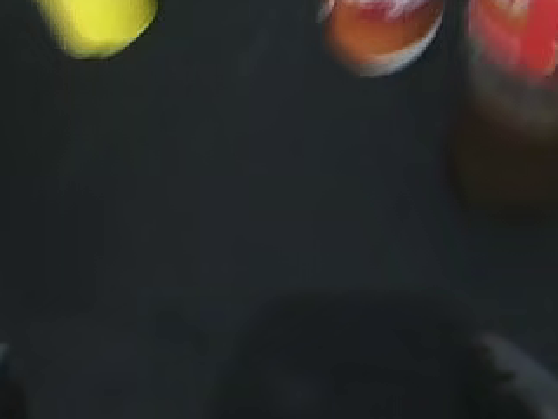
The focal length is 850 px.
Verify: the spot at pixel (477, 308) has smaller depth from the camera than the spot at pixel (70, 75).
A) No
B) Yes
B
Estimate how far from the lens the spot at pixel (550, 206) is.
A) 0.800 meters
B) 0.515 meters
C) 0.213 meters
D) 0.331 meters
D
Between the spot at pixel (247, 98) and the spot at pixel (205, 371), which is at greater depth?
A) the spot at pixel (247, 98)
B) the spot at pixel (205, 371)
A
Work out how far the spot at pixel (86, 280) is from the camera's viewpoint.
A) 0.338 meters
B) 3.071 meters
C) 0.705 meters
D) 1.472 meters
A
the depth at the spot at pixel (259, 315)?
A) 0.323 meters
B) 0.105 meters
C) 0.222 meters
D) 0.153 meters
A
